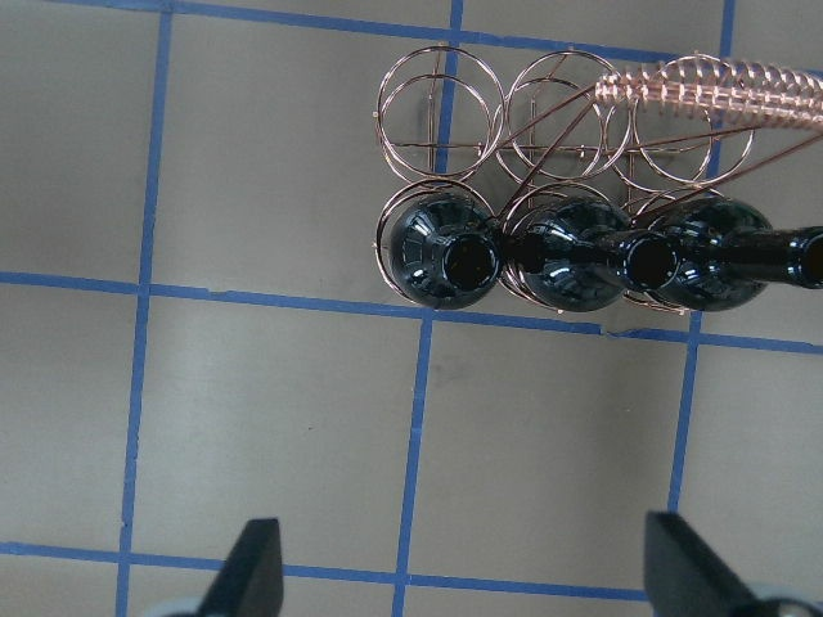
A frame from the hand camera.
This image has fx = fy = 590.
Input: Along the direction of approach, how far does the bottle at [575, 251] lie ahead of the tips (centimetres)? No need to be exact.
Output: 18 cm
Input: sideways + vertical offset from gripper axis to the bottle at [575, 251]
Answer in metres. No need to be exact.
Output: right: 0.08 m; up: 0.07 m
